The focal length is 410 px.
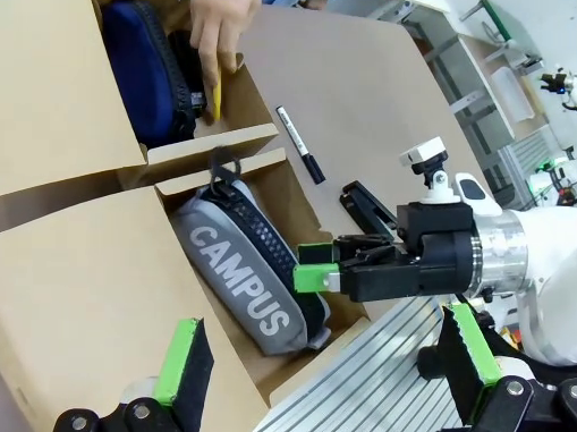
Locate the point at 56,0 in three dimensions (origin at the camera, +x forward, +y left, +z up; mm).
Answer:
(361, 259, 238)

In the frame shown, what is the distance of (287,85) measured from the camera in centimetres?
67.9

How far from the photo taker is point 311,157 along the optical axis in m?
0.641

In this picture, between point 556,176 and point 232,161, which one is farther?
point 556,176

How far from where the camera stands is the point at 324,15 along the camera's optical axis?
84.2cm

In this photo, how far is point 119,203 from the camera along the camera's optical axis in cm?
34.3

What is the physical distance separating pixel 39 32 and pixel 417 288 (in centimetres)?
45.2

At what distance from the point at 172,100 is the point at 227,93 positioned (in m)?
0.143

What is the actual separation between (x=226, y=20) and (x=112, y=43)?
5.69 inches

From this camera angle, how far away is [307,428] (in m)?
0.636

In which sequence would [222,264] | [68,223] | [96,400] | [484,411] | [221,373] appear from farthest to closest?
[222,264], [221,373], [68,223], [96,400], [484,411]

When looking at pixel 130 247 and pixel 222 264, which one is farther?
pixel 222 264

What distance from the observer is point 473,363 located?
10.3cm

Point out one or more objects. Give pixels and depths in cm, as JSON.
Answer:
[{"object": "brown cardboard box", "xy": [44, 89], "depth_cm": 32.8}]

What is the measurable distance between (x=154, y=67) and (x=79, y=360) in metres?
0.310

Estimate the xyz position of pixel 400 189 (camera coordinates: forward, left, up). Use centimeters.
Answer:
(77.5, -21.7, 5.1)

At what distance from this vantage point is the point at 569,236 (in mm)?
341

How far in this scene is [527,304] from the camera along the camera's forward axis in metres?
0.357
